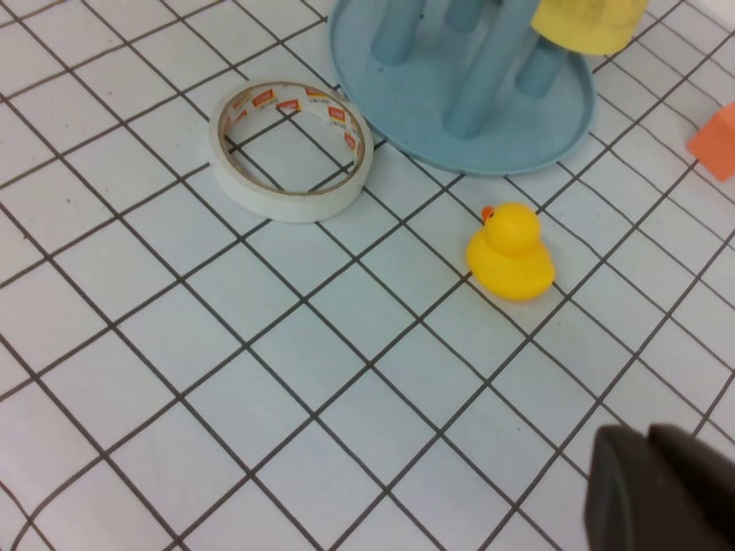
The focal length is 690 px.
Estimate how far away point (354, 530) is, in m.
0.304
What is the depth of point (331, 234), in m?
0.377
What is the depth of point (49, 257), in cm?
33.5
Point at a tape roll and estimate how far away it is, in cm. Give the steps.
Position in the image: (294, 147)
Edges: (210, 151), (373, 151)
Size in the image = 373 - 210 = 163 px
Physical size ≈ 9.0 cm
Distance = focal length · physical size / size in the image = 690 · 9.0 / 163 = 38.1 cm
